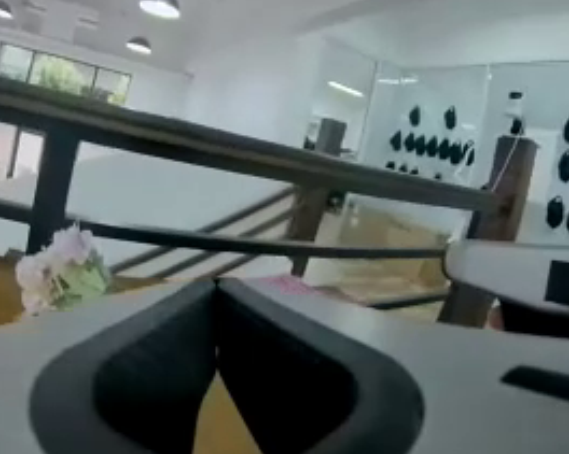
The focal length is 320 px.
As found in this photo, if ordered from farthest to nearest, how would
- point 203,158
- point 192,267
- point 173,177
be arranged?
point 192,267 → point 173,177 → point 203,158

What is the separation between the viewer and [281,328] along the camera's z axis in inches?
3.41

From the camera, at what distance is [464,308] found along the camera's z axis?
137.5 cm

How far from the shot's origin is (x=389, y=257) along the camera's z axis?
102.9cm

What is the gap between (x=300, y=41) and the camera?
3.152 m

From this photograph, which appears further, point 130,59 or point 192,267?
point 130,59

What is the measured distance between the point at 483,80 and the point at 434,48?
0.749m

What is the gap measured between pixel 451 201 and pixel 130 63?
5.517 meters

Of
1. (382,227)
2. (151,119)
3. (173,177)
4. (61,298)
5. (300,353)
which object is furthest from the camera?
(382,227)

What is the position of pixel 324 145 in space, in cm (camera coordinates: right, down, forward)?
(31.5, -60.5, 244.6)

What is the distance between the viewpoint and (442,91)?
3.599 meters

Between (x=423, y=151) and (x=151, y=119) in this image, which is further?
(x=423, y=151)

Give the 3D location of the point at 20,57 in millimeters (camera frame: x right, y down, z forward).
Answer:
(-4410, -2609, 3735)

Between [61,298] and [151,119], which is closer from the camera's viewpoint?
[61,298]

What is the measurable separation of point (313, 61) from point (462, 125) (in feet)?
5.991

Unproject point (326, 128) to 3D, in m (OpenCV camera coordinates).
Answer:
(0.339, -0.738, 2.436)

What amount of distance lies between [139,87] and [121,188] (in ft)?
12.916

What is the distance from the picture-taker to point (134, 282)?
20.93 inches

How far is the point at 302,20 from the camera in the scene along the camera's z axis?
8.875ft

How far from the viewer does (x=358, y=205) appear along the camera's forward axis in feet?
13.699

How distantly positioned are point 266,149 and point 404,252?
62.8cm

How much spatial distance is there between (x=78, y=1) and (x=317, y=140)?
16.255ft

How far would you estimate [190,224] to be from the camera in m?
2.128
